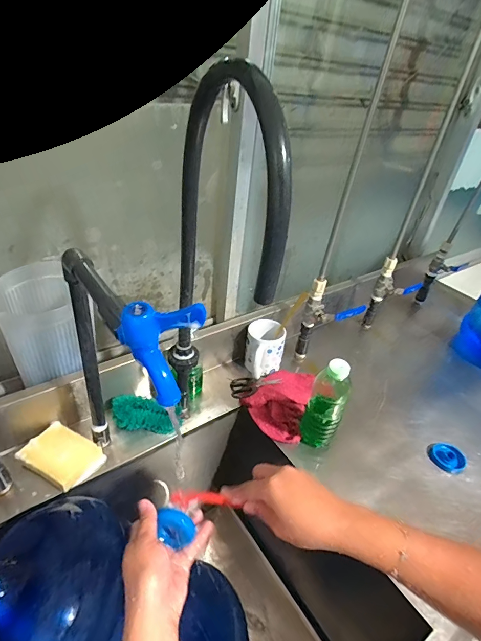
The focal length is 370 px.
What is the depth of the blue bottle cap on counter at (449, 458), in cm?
68.9
